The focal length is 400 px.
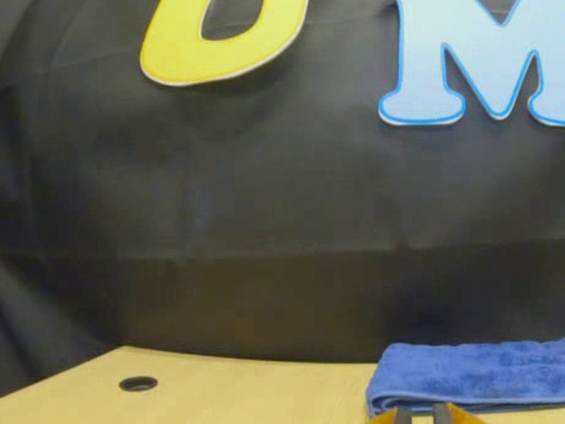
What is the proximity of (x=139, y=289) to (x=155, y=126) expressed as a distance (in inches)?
11.84

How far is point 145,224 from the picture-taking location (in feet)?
2.04

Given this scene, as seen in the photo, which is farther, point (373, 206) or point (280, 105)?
point (280, 105)

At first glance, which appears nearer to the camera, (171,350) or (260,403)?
(260,403)

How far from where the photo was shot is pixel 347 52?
0.56 m

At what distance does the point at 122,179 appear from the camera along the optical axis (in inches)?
25.07

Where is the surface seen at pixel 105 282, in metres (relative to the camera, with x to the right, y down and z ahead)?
(-0.332, 0.131, 0.658)

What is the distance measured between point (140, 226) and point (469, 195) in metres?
0.51

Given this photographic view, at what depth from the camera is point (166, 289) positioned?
2.054ft

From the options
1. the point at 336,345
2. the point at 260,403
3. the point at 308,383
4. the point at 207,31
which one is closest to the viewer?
the point at 260,403

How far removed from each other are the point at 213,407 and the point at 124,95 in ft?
1.89

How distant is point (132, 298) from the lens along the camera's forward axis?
65.1 cm

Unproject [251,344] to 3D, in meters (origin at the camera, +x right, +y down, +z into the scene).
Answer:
(-0.059, 0.231, 0.594)

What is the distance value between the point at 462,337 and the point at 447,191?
239 millimetres

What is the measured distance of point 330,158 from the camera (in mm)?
548

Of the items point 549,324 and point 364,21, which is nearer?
point 549,324

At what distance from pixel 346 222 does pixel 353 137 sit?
13.6 cm

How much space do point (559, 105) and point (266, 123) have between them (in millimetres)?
440

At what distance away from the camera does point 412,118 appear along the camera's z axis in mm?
515

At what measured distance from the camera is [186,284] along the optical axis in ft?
2.01

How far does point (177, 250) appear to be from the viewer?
23.92 inches

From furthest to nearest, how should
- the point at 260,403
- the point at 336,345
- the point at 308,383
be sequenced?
the point at 336,345, the point at 308,383, the point at 260,403

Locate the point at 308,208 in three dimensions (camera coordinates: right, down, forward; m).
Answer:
(0.036, -0.005, 0.552)
